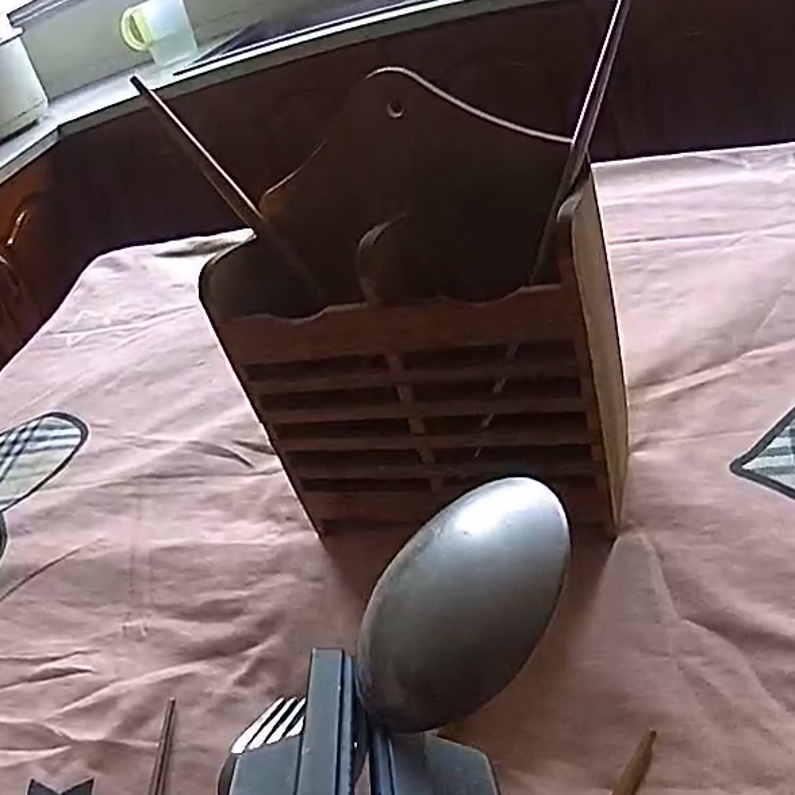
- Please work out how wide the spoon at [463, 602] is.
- 22 millimetres
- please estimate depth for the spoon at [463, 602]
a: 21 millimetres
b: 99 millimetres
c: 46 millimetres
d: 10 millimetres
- b
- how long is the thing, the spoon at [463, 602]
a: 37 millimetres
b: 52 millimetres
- a
